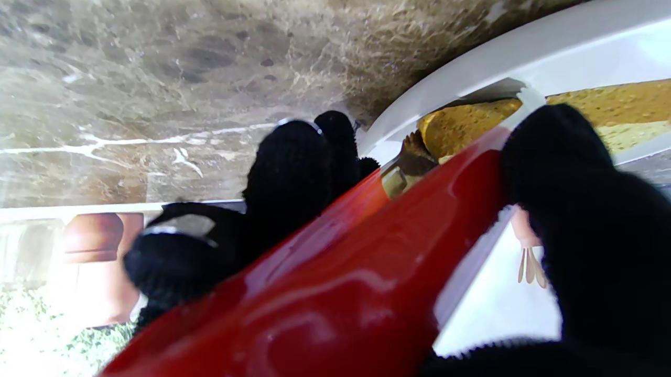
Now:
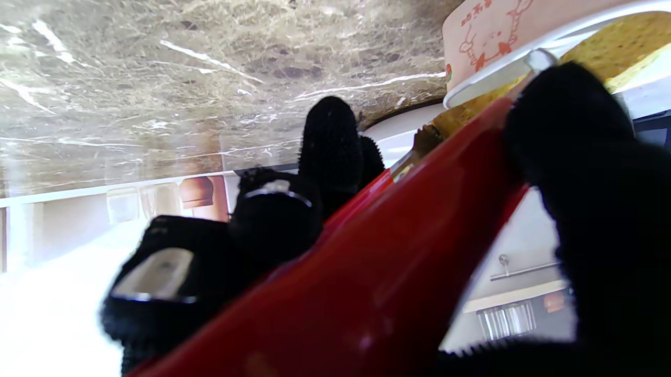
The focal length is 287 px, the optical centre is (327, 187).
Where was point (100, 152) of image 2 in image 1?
out of view
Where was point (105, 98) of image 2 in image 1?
out of view
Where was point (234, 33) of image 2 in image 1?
out of view
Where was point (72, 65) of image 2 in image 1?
out of view
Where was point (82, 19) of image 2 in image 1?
out of view
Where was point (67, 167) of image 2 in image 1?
out of view
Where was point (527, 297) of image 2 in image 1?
out of view
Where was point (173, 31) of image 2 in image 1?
out of view
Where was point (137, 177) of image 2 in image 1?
out of view
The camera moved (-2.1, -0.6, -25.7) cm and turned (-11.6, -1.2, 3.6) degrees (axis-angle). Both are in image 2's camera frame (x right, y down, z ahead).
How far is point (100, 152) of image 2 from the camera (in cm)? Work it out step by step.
Same point in image 1: out of view, so can't triangulate
Depth ≈ 36.5 cm
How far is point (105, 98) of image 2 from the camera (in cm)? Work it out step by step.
Same point in image 1: out of view, so can't triangulate
Depth ≈ 22.6 cm
